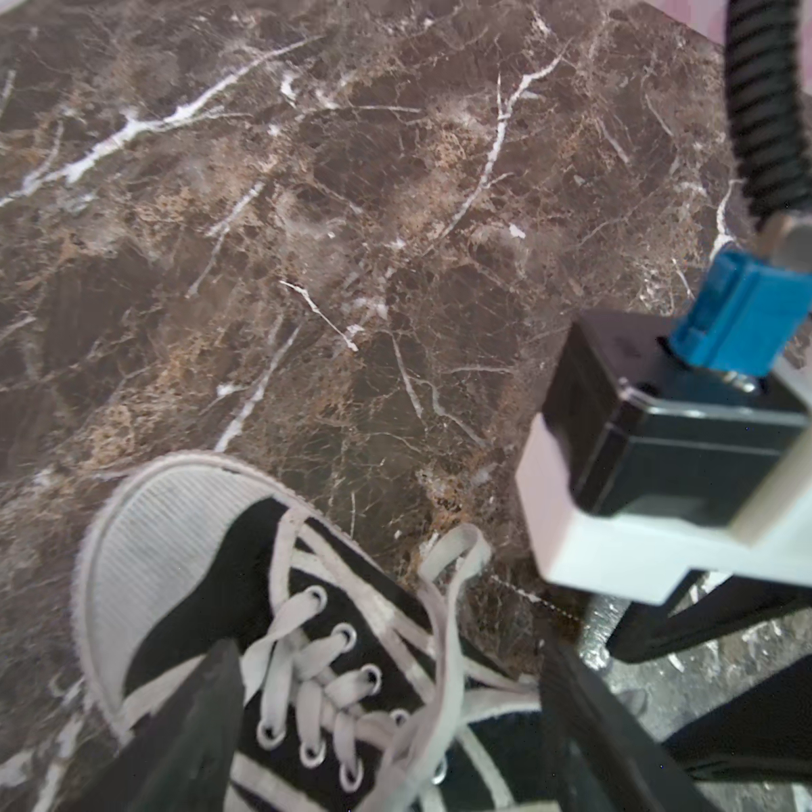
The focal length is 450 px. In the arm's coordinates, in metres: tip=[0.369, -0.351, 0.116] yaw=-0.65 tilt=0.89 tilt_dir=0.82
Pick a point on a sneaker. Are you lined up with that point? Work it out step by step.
Sneaker: at (386, 720)
Going straight down, the gripper lands at: (359, 649)
Error right in the picture: about 0.008 m
Error up in the picture: about -0.018 m
Picture right, in the arm's axes = (cos(yaw), sin(yaw)) = (cos(-0.65), sin(-0.65)) = (0.796, -0.605)
Picture up, in the arm's axes = (-sin(yaw), cos(yaw)) = (0.605, 0.796)
Move = error right * picture right + error up * picture up = 0.008 * (0.796, -0.605) + (-0.018) * (0.605, 0.796) = (-0.005, -0.019) m
Goal = tip + move = (0.369, -0.351) + (-0.005, -0.019) = (0.364, -0.370) m
Length of the move = sqrt((-0.005)^2 + (-0.019)^2) = 0.01965 m
Lined up (within 0.02 m)? 0.01965 < 0.02, so yes
